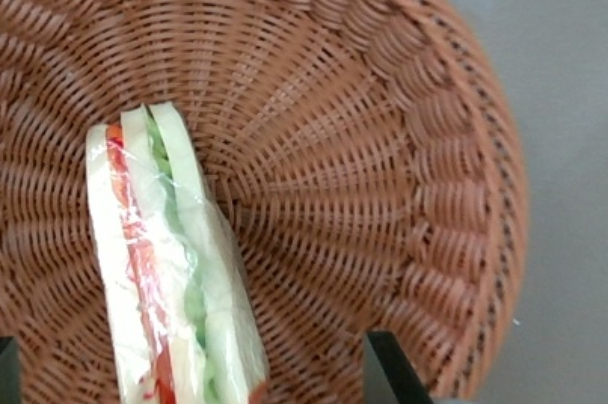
[request] Would light from a torch held at the sandwich have to travel right or left across the picture to reach the basket weave?
[reply] right
[request] Seen from in front of a backlit sign showing this photo, does the sandwich appear to the left or right of the basket weave?
[reply] left
[request] If this photo were flipped upside down, would the basket weave appear below the sandwich?
[reply] yes
